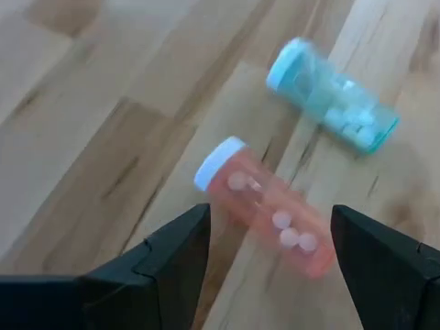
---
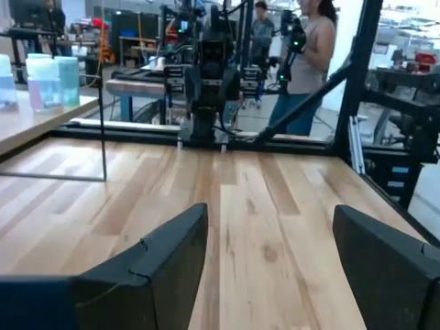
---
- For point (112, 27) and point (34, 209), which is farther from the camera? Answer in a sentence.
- I'd go with point (112, 27).
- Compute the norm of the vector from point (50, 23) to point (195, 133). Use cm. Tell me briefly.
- Around 497.5 centimetres, point to point.
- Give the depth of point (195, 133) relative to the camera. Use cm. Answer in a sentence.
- It's 74.2 centimetres away.
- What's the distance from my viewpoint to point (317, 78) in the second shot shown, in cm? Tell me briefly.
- 198.4 centimetres, roughly.
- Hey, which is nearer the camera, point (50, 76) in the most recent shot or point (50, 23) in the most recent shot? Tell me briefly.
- Point (50, 76) in the most recent shot, I think.
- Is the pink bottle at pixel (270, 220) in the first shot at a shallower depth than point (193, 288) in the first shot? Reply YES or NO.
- NO
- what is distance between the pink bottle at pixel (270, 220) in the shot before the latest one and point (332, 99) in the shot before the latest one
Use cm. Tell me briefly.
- Roughly 6.3 centimetres.
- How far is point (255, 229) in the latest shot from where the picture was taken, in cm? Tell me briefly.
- Close to 42.8 centimetres.
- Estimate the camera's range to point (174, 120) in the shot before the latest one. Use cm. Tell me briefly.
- Somewhere near 15.2 centimetres.
